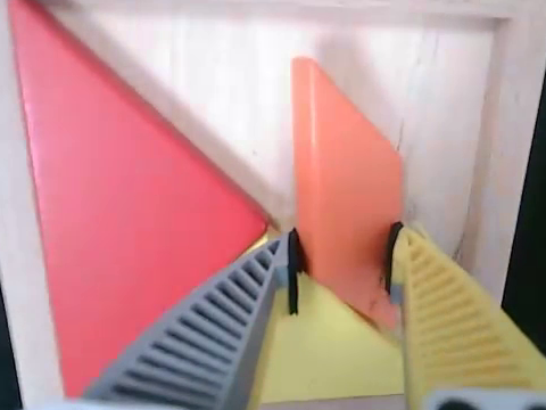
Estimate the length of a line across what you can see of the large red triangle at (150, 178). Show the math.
Actual size ≈ 4.0 cm
Edges: (36, 195), (216, 169)
Apparent size = √((216 − 36)² + (195 − 169)²) = 182 px
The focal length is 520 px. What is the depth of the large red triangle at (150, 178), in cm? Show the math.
Distance from the camera = focal length × actual size ÷ apparent size = 520 × 4.0 ÷ 182 = 11.4 cm
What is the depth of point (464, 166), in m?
0.129
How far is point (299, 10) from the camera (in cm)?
11.4
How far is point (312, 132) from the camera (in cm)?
11.8
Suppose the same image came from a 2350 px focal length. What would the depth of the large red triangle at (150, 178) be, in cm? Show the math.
Distance from the camera = focal length × actual size ÷ apparent size = 2350 × 4.0 ÷ 182 = 51.6 cm
